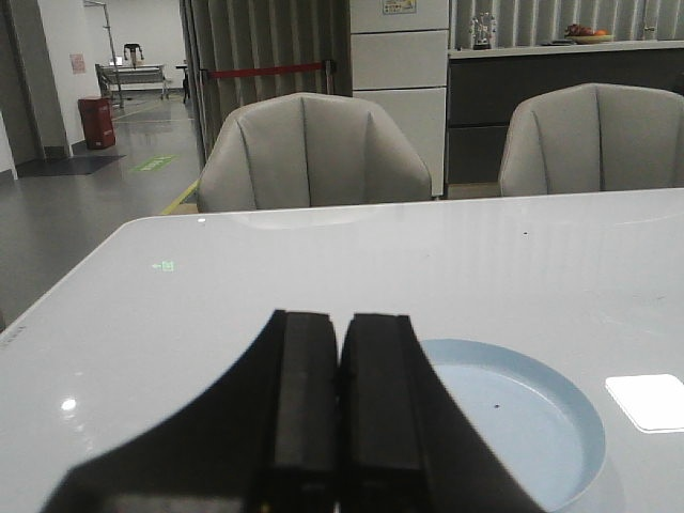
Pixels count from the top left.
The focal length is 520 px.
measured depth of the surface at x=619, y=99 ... 1100 millimetres
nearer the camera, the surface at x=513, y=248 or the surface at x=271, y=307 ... the surface at x=271, y=307
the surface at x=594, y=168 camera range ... 1107 millimetres
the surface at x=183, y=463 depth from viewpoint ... 65 millimetres
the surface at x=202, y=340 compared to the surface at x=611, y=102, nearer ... the surface at x=202, y=340
